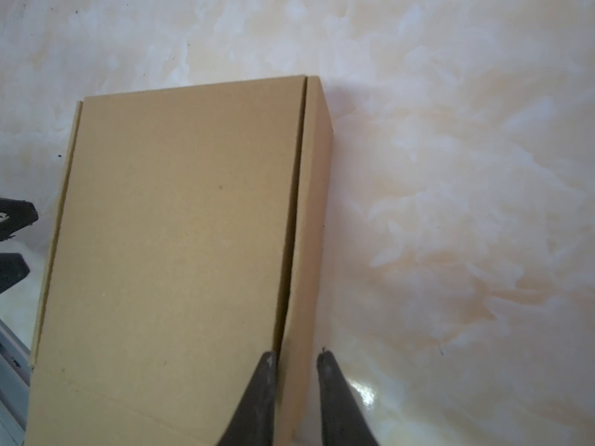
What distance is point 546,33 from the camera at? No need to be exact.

129 mm

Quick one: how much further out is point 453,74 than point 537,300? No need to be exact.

21 mm

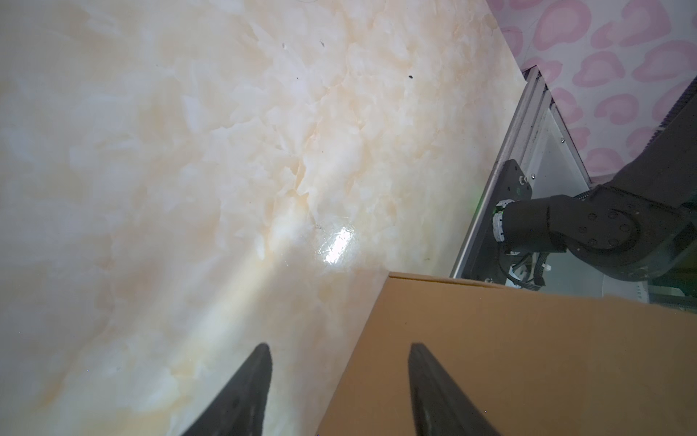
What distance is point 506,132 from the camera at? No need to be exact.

383 mm

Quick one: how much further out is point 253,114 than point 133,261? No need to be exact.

42 mm

